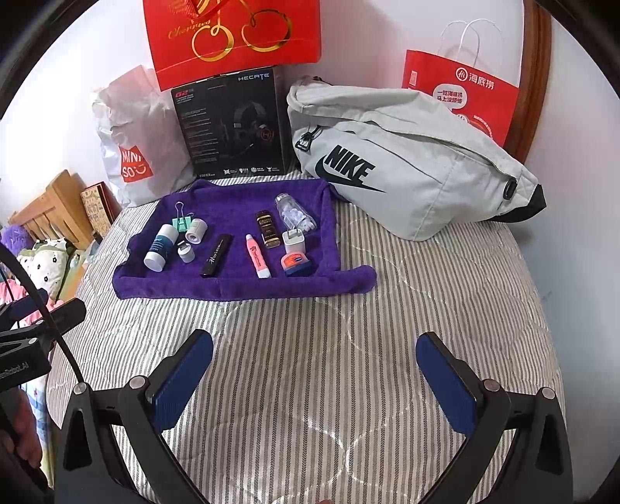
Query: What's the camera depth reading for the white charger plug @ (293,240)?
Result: Maybe 31.5 centimeters.
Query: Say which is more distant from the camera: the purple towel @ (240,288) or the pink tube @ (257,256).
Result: The pink tube is the more distant one.
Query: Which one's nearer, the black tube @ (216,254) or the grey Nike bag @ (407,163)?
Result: The grey Nike bag, I think.
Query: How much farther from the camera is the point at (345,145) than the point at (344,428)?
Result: Approximately 13.8 centimeters.
